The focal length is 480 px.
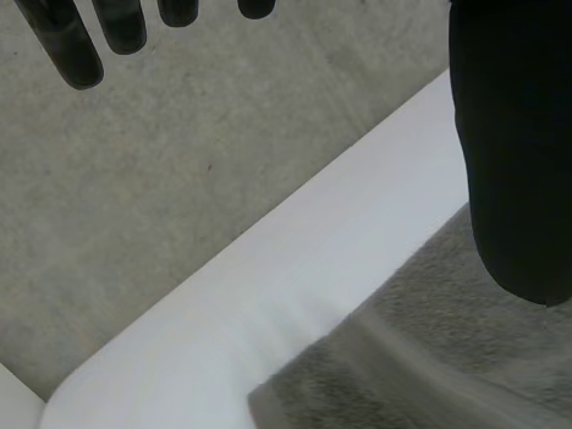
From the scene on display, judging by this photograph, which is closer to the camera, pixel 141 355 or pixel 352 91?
pixel 141 355

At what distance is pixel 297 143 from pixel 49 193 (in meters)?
0.33

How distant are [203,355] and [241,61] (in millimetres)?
372

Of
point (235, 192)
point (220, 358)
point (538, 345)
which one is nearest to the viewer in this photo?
point (538, 345)

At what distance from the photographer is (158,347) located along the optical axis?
53.1cm

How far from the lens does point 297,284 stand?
0.46m

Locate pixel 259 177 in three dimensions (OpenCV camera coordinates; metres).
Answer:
(-0.036, -0.051, 0.658)

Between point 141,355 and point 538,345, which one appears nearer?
point 538,345

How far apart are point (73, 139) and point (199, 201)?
0.569 feet

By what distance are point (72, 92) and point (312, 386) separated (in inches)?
17.64

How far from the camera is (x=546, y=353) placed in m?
0.24

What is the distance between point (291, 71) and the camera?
64.3 centimetres

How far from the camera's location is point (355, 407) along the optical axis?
0.29 meters

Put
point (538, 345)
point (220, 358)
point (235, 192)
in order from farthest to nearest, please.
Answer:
point (235, 192) → point (220, 358) → point (538, 345)

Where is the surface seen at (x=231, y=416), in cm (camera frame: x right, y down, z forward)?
(-4.1, 15.1, 36.0)

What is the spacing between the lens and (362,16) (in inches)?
25.93

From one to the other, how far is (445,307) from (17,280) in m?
0.52

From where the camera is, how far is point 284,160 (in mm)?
664

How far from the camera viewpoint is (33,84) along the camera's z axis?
1.808 feet

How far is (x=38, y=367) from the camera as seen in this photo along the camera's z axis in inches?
24.30

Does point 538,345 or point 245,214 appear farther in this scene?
point 245,214

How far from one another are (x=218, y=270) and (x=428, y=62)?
42.7cm

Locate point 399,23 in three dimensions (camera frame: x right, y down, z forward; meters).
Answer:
(0.161, -0.272, 0.678)
